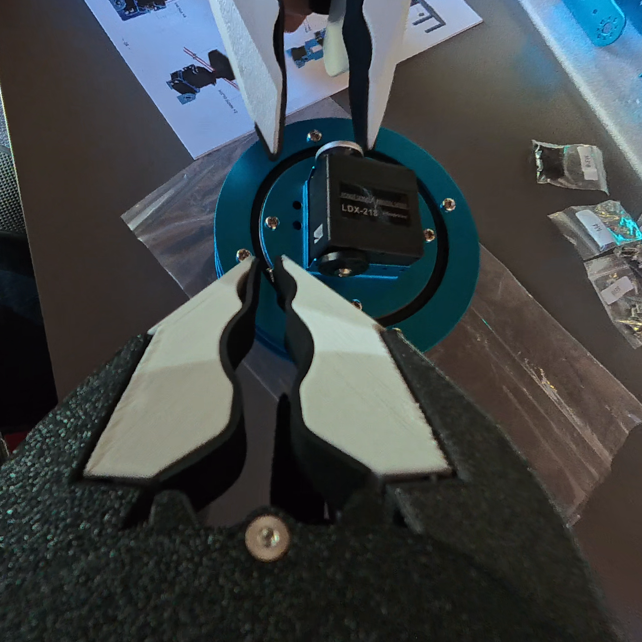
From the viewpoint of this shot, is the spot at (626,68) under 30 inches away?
Yep.
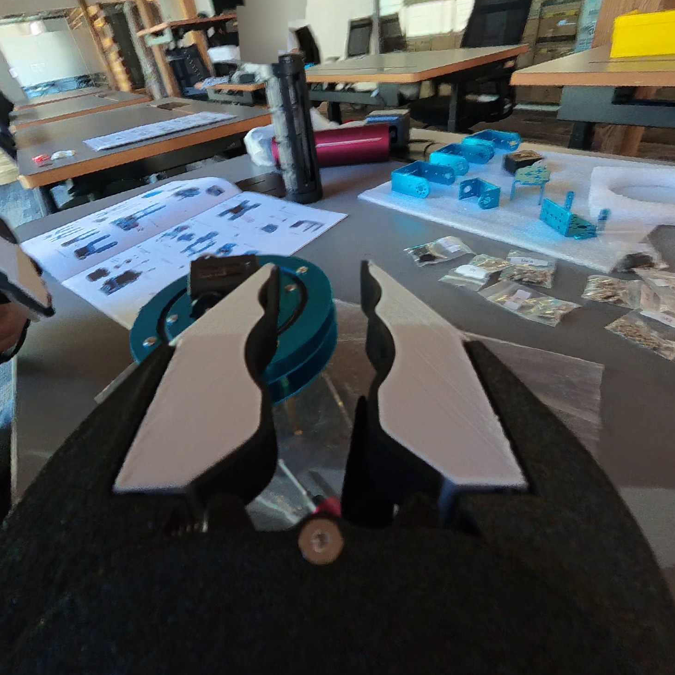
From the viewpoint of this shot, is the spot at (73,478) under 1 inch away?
Nope.
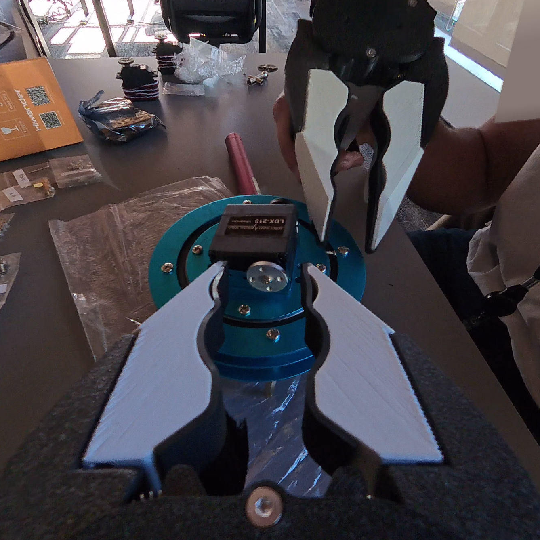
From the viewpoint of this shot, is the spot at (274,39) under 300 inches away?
Yep.
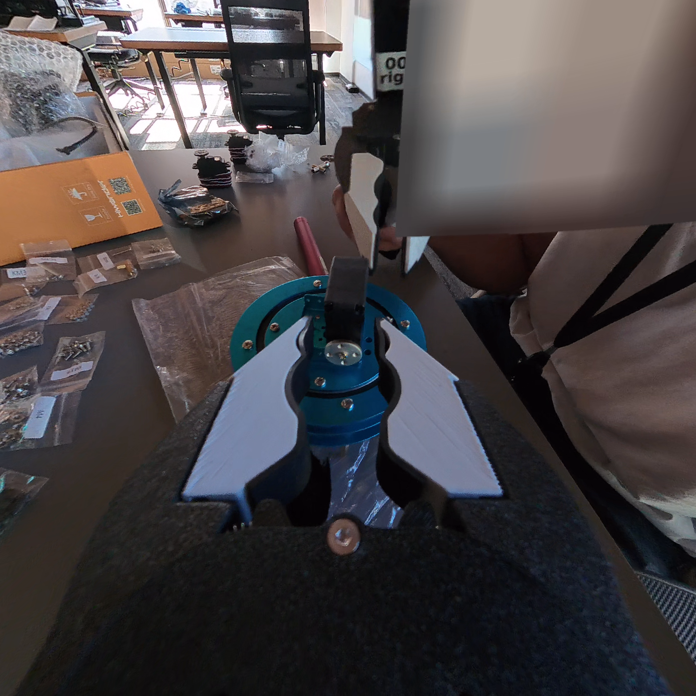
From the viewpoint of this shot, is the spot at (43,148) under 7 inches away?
Nope.
